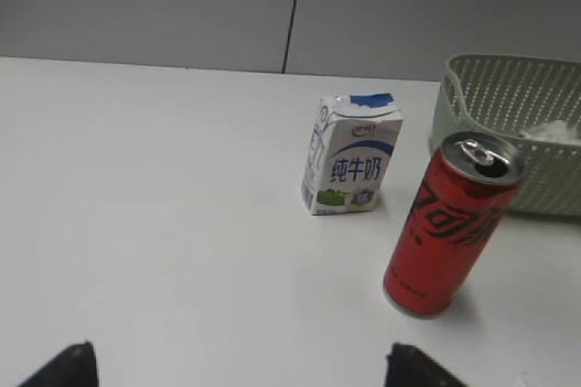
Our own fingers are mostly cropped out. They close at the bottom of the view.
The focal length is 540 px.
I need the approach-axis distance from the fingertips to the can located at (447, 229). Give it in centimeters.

About 24.0cm, forward only.

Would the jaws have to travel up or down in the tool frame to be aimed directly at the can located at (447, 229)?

Go down.

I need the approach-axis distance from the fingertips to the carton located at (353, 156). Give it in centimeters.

About 35.0cm, forward only.

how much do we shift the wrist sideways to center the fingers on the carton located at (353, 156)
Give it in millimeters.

About 100mm right.

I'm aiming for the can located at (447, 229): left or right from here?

That's right.

